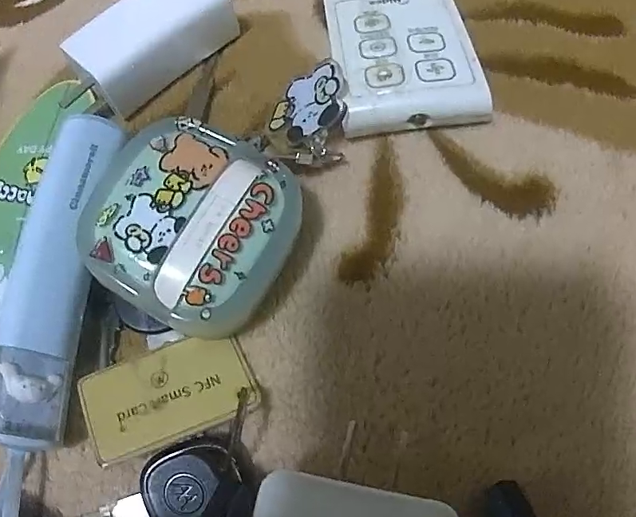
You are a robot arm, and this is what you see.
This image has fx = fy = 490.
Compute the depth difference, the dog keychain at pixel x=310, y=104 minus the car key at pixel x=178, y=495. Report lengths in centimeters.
The depth gap between the car key at pixel x=178, y=495 and the farther dog keychain at pixel x=310, y=104 is 4.0 centimeters.
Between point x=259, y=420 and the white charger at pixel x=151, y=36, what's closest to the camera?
Comparing point x=259, y=420 and the white charger at pixel x=151, y=36, the smaller distance from the camera belongs to point x=259, y=420.
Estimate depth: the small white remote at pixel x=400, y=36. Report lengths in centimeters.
In this image, the depth of the small white remote at pixel x=400, y=36 is roughly 15.9 centimeters.
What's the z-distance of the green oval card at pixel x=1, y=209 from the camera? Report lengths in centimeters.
From the viewpoint of this photo, the green oval card at pixel x=1, y=209 is 16.3 centimeters away.
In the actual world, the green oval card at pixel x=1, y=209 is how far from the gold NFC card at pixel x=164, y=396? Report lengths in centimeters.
The distance from the green oval card at pixel x=1, y=209 to the gold NFC card at pixel x=164, y=396 is 10.8 centimeters.
